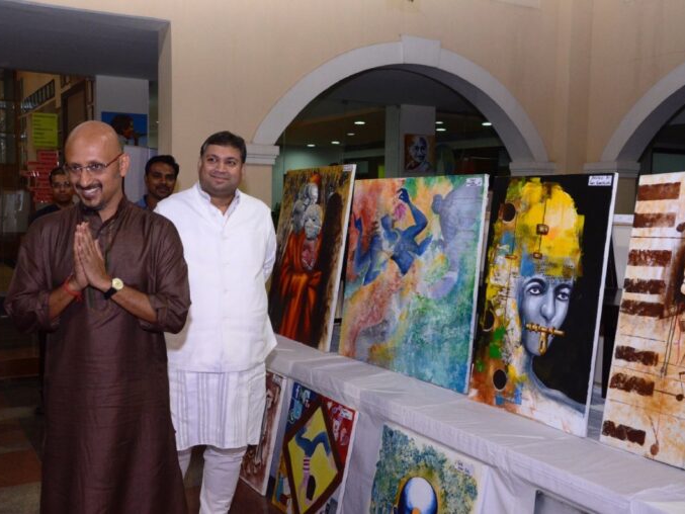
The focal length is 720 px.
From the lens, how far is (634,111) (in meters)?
6.07

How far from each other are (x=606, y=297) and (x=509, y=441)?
0.76 m

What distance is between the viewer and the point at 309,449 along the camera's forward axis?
10.7 feet

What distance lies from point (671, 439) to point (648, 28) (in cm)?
477

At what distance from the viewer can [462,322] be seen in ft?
9.26

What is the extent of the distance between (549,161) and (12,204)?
6.51 m

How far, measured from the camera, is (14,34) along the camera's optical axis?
6.03m

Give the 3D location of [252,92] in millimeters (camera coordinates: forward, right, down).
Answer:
(5240, -659, -1203)

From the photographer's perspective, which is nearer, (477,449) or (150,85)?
(477,449)

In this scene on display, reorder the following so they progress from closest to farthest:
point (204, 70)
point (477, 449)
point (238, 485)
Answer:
point (477, 449) < point (238, 485) < point (204, 70)

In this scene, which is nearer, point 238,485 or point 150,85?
point 238,485

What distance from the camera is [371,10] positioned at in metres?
5.64

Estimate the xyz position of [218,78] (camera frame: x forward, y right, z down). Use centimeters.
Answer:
(510, -89, -127)

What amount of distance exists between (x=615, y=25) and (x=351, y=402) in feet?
15.6

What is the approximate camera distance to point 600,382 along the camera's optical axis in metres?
2.96

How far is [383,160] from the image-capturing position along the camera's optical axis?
916 cm

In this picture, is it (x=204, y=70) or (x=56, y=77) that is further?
(x=56, y=77)

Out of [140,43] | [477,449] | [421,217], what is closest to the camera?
[477,449]

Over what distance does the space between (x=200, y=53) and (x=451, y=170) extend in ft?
16.3

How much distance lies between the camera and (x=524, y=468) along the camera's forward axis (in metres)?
2.24

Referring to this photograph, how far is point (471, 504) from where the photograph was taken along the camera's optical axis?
243 cm

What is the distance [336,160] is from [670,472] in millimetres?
6687

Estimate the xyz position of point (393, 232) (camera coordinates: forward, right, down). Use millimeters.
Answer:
(3292, 233, -114)
